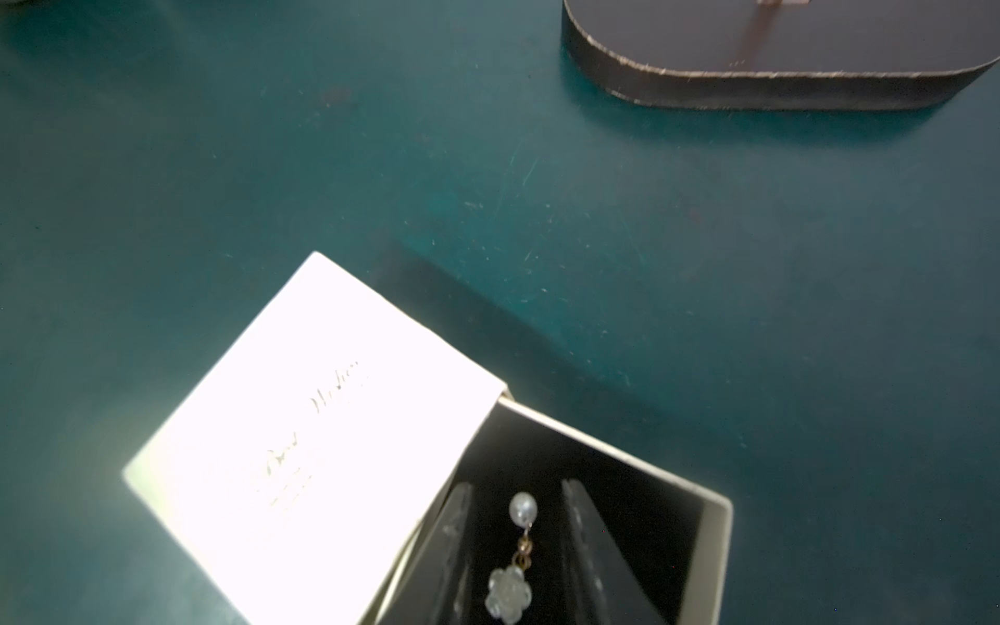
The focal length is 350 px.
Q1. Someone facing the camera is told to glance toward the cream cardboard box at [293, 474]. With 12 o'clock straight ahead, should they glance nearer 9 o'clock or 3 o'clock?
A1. 3 o'clock

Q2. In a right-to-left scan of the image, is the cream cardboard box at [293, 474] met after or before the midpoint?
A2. After

